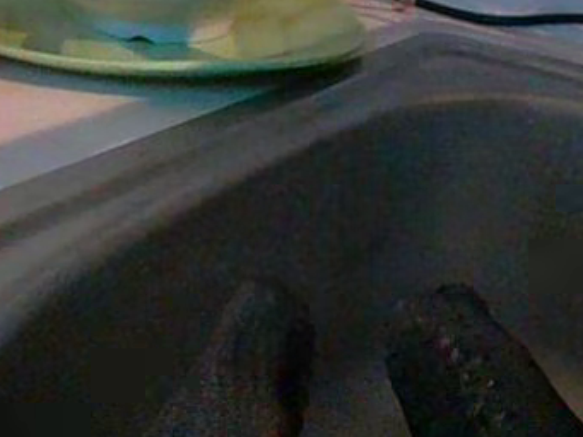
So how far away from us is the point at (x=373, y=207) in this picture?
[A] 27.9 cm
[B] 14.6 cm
[A]
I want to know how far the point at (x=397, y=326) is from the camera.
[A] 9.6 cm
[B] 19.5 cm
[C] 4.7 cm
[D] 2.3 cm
[A]
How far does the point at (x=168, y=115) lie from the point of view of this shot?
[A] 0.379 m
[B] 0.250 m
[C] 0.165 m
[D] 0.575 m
[B]
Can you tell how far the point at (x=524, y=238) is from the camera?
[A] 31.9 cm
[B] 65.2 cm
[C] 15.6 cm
[A]
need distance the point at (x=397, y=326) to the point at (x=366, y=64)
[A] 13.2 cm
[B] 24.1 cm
[B]
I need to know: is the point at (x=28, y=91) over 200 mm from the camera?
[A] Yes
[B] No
[A]
